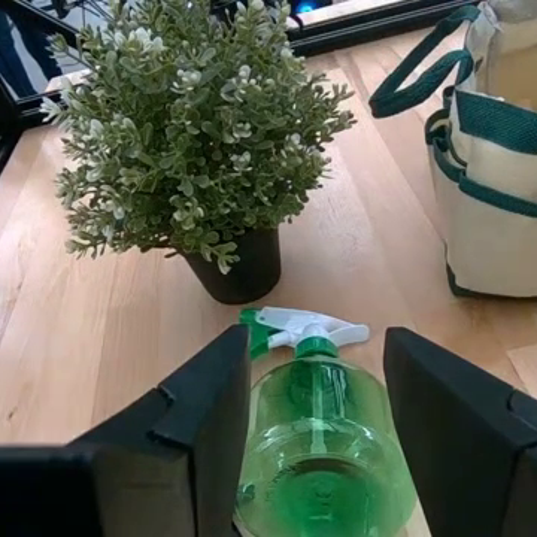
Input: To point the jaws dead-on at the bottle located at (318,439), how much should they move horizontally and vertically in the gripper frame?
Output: 0.6 cm right; 8.3 cm down.
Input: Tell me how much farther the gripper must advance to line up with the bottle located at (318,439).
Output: 7.0 cm.
